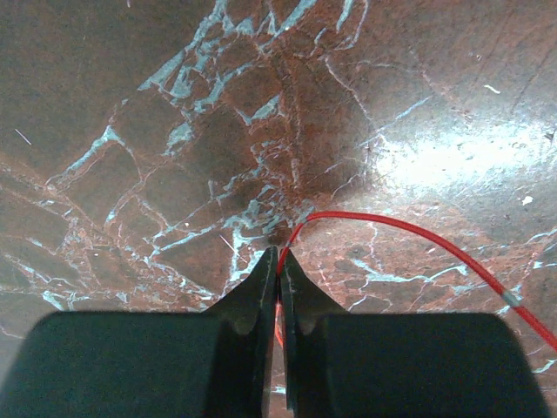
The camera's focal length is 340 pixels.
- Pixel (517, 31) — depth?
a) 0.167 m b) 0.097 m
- b
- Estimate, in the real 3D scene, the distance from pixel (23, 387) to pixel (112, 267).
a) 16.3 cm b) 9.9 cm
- a
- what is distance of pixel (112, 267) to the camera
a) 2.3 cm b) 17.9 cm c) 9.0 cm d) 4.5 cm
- b
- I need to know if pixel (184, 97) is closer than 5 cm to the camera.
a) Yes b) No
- b
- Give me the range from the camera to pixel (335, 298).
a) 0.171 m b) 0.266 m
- a
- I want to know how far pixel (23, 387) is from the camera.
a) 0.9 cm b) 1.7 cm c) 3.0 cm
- c
